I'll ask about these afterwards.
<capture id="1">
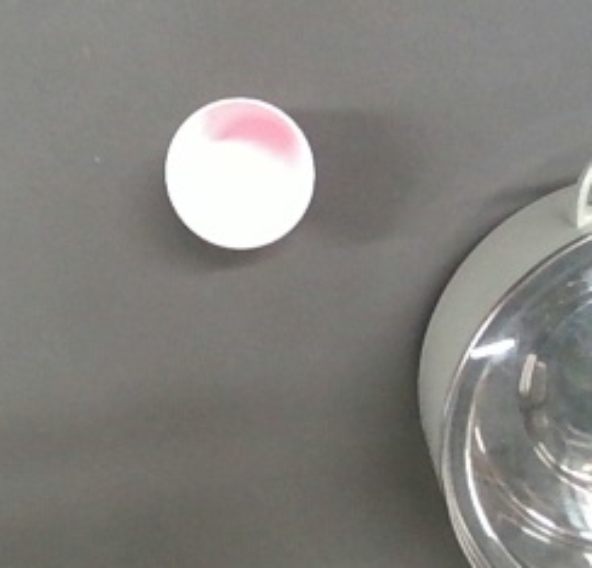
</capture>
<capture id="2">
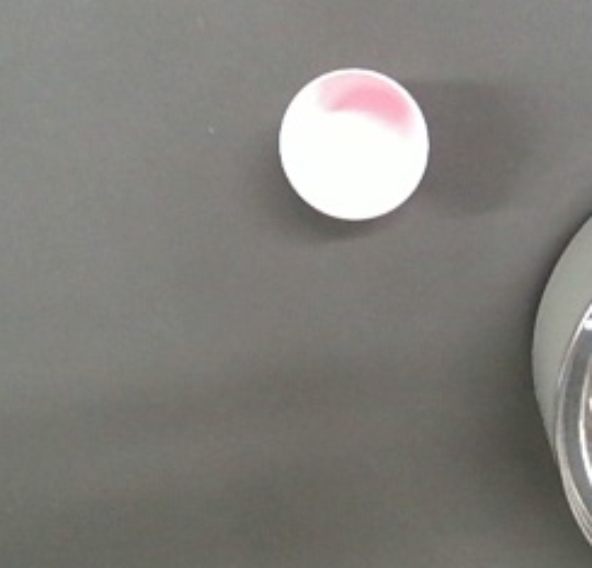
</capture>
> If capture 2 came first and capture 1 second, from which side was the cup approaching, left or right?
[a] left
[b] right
[b] right
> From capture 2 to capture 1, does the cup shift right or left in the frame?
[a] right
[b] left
[b] left
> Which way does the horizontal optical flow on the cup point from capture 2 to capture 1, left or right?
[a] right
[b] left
[b] left
